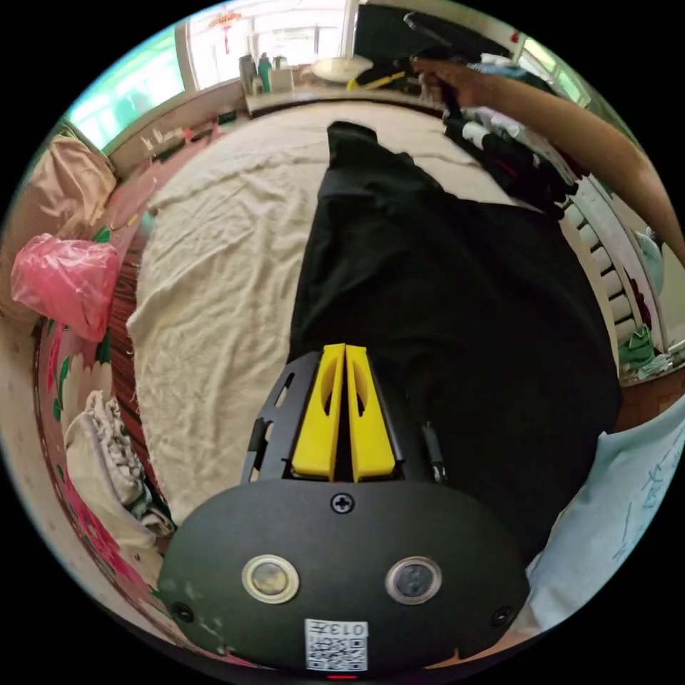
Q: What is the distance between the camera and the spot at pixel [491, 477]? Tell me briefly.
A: The camera is 168 mm from the spot at pixel [491, 477].
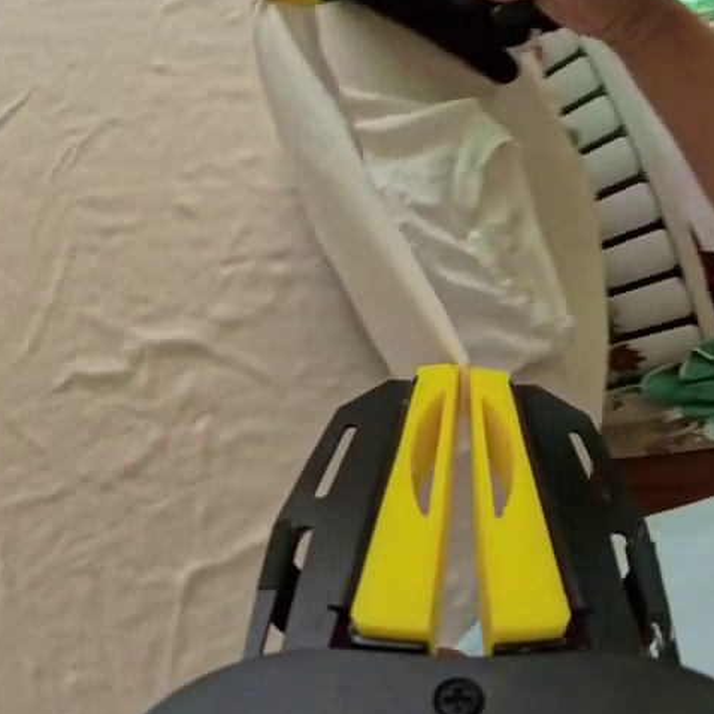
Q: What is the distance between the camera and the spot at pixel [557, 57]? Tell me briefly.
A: The camera is 963 mm from the spot at pixel [557, 57].
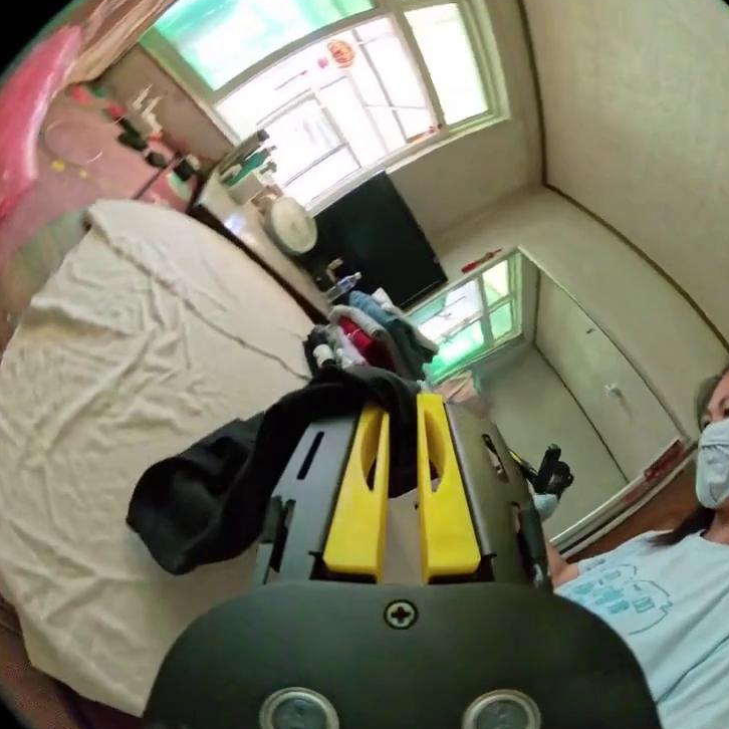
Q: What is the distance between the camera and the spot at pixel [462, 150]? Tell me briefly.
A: The camera is 1674 mm from the spot at pixel [462, 150].
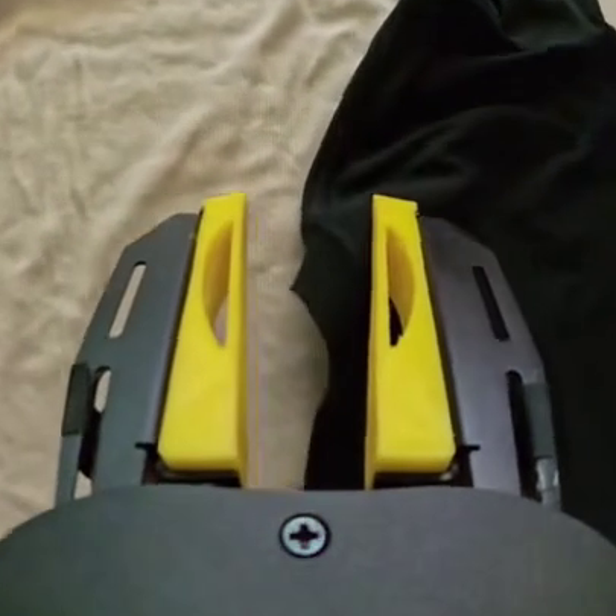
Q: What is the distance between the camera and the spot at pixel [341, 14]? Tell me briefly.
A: The camera is 230 mm from the spot at pixel [341, 14].
